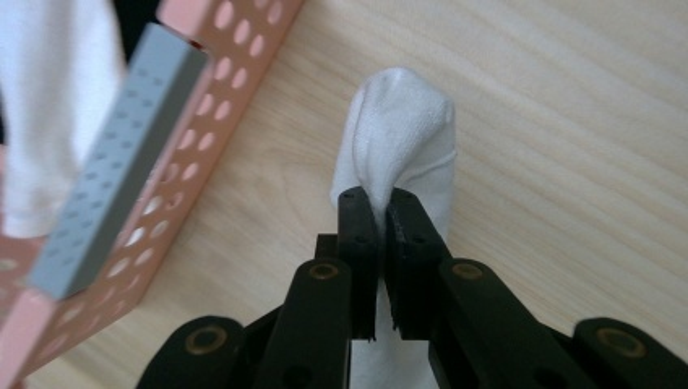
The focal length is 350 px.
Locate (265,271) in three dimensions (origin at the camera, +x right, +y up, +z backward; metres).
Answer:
(-0.038, -0.037, -0.173)

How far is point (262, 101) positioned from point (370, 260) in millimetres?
115

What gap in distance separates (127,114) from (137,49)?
0.331ft

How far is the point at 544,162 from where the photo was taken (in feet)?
0.500

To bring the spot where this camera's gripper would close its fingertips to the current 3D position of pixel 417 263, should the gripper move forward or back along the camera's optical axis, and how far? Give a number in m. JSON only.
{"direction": "back", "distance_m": 0.035}

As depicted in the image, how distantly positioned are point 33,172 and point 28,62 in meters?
0.046

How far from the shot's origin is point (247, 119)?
169 millimetres

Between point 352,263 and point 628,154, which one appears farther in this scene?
point 628,154

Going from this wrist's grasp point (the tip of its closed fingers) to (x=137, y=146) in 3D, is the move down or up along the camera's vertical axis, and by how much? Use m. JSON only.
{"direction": "up", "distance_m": 0.021}

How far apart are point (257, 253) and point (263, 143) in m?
0.054

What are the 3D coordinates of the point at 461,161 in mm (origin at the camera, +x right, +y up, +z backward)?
(53, 15, -157)

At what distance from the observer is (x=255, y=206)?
17.2cm

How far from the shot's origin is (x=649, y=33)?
0.470ft

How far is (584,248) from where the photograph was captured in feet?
0.500

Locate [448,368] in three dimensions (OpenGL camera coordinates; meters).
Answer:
(0.021, -0.034, -0.069)

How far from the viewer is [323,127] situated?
16.4 centimetres

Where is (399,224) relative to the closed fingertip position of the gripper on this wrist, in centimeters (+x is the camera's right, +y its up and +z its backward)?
(0.5, 0.1, 2.5)

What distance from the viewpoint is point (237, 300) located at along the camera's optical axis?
0.578ft

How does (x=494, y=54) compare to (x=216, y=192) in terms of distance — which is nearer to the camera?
(x=494, y=54)

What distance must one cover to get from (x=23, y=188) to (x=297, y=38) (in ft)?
0.451

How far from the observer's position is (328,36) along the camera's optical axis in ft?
0.529

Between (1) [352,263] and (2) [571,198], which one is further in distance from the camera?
(2) [571,198]

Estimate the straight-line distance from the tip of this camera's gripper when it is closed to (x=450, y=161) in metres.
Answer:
0.048

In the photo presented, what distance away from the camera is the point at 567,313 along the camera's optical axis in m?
0.155

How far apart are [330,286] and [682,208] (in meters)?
0.164
